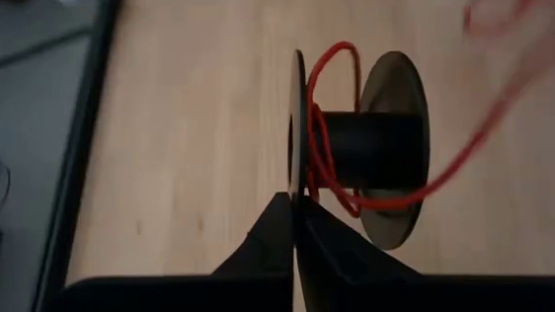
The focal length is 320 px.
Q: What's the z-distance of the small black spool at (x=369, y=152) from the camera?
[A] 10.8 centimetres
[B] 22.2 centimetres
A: A
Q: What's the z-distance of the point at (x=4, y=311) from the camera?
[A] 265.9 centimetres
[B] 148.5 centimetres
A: B
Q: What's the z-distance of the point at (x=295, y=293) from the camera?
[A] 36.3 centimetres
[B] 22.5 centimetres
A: B
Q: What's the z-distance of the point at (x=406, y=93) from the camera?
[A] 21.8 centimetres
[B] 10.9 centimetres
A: B
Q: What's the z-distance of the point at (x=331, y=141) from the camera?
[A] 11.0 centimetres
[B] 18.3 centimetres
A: A
